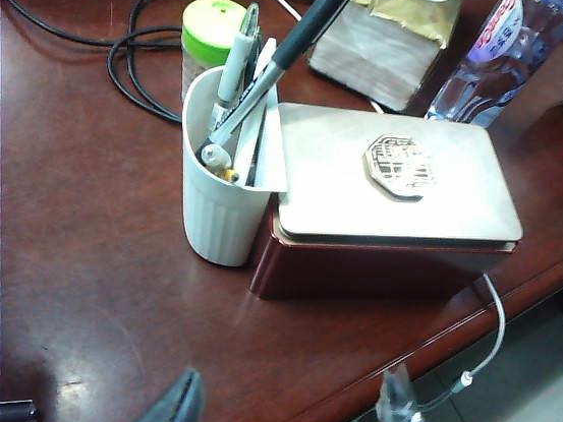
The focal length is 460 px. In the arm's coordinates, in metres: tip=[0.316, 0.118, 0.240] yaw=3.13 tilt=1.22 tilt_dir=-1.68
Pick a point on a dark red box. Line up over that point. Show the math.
Dark red box: at (387, 255)
Going straight down, the gripper lands: below the image
Gap right in the image ≈ 0.071 m
Gap up in the image ≈ 0.112 m
Image right, in the arm's axes = (cos(yaw), sin(yaw)) = (cos(3.13), sin(3.13)) = (-1.000, 0.012)
Image up, in the arm's axes = (-sin(yaw), cos(yaw)) = (-0.012, -1.000)
Move = gap right · image right + gap up · image up = 0.071 · (-1.000, 0.012) + 0.112 · (-0.012, -1.000) = (-0.072, -0.111) m
Target = tip + move = (0.316, 0.118) + (-0.072, -0.111) = (0.244, 0.007) m
Distance to move = √((-0.072)² + (-0.111)²) = 0.132 m
Lined up already (within 0.02 m)? 0.132 ≥ 0.02, so no
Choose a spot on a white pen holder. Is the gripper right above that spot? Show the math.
White pen holder: at (219, 205)
Going straight down, the gripper lands: below the image
Gap right in the image ≈ -0.028 m
Gap up in the image ≈ 0.121 m
Image right, in the arm's axes = (cos(yaw), sin(yaw)) = (cos(3.13), sin(3.13)) = (-1.000, 0.012)
Image up, in the arm's axes = (-sin(yaw), cos(yaw)) = (-0.012, -1.000)
Move = gap right · image right + gap up · image up = -0.028 · (-1.000, 0.012) + 0.121 · (-0.012, -1.000) = (0.027, -0.121) m
Target = tip + move = (0.316, 0.118) + (0.027, -0.121) = (0.343, -0.003) m
Distance to move = √(0.027² + (-0.121)²) = 0.124 m
Lined up (within 0.02 m)? 0.124 ≥ 0.02, so no
